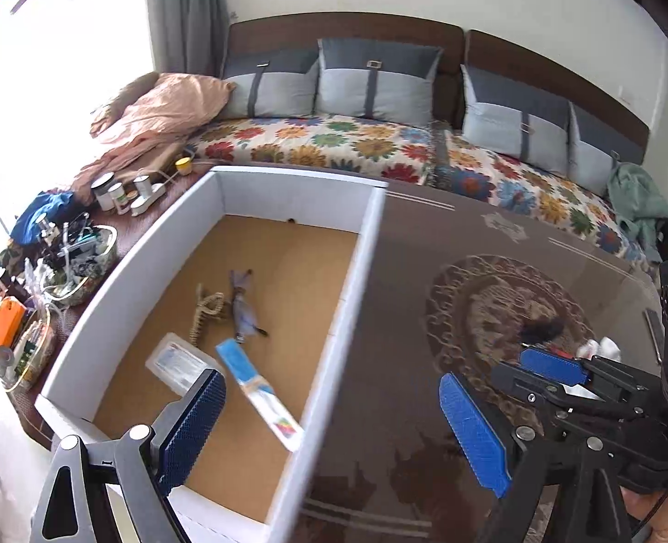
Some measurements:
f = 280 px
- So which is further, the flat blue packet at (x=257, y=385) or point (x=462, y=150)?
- I think point (x=462, y=150).
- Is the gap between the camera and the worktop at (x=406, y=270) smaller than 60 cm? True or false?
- True
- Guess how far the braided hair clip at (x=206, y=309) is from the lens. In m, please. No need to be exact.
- Roughly 0.35 m.
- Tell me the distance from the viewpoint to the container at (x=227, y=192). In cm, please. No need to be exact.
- 50 cm or so.
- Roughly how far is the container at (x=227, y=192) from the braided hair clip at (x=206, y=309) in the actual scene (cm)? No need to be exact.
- 26 cm or so.
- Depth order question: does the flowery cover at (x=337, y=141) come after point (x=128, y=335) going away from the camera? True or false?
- True
